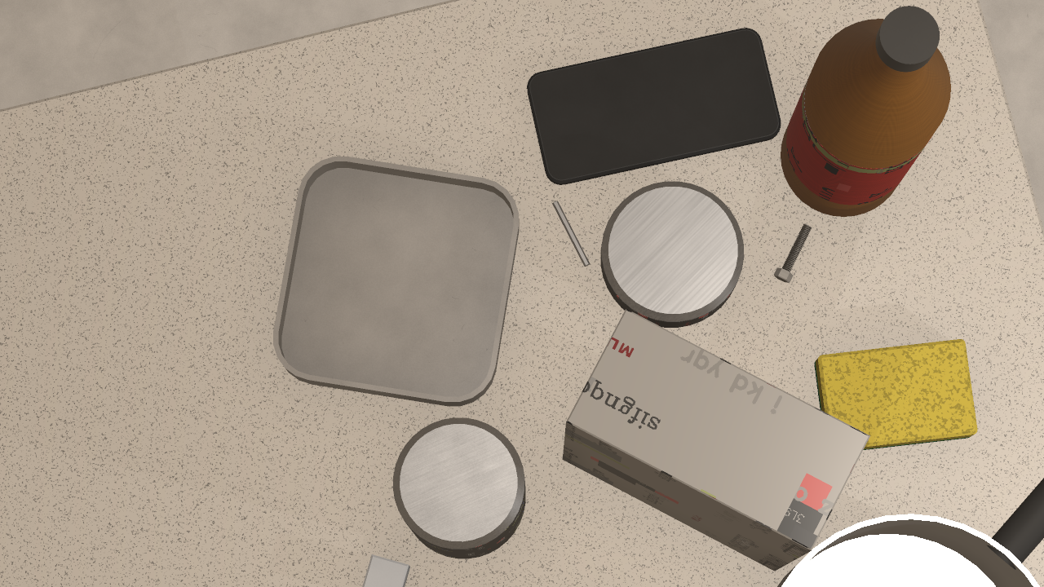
The phone @ [653, 106] — depth?
[A] 3.56 meters
[B] 2.42 meters
[C] 1.64 meters
[D] 5.23 meters
Answer: C
How far back from the lens is the bottle @ [866, 112]?
[A] 14.02 meters
[B] 6.54 meters
[C] 3.05 meters
[D] 1.43 meters
Answer: D
How much distance lies between the phone @ [653, 106] and the bolt @ [793, 255], point to point?
[A] 0.12 meters
[B] 0.08 meters
Answer: A
The spot at pixel [700, 478] and the spot at pixel [777, 167]: how much farther off is the second one?
[A] 0.25 meters
[B] 0.49 meters
Answer: A
Camera-to-spot at pixel [820, 547] range?
[A] 1.51 meters
[B] 2.20 meters
Answer: A
Estimate how far from the lens the bolt @ [793, 255] is.
[A] 3.04 meters
[B] 1.63 meters
Answer: B
